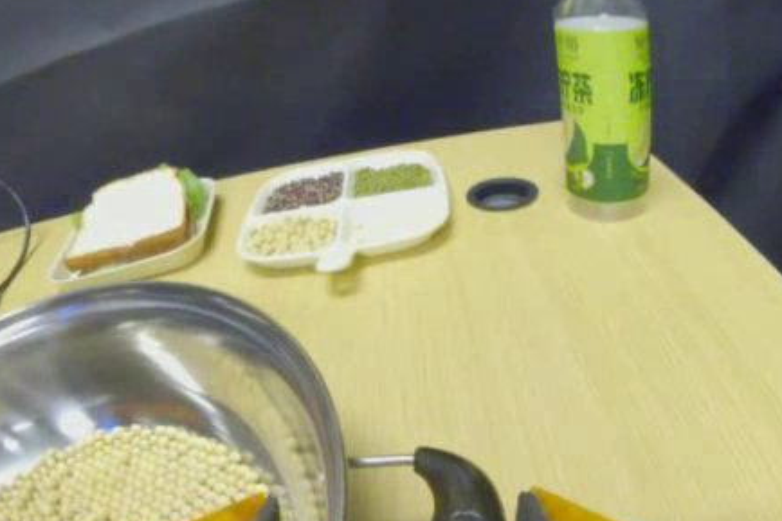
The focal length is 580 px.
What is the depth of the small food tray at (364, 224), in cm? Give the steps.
Physical span ~ 16.6 cm
Edge pixels: (240, 232), (447, 196)
Span in pixels = sqrt((447 - 240)**2 + (232 - 196)**2) = 210 px
Distance = focal length * physical span / span in pixels = 580 * 16.6 / 210 = 45.8 cm
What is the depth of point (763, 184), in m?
0.71
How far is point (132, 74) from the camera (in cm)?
63.8
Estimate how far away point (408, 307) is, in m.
0.34
